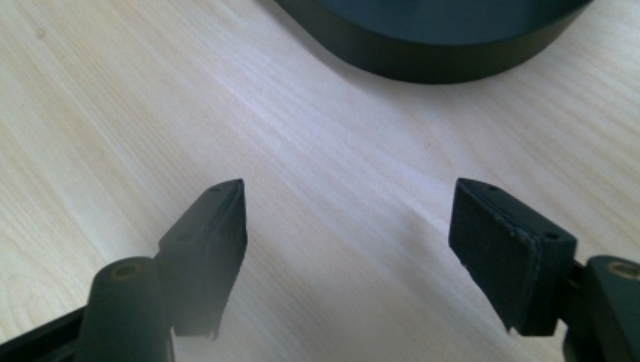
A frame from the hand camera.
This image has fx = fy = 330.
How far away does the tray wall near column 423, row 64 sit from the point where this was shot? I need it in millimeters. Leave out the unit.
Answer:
133
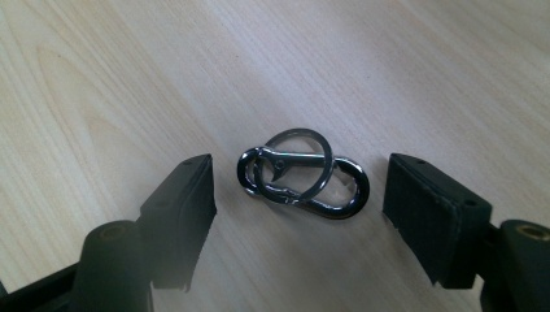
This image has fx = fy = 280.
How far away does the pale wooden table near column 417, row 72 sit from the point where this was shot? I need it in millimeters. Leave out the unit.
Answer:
110
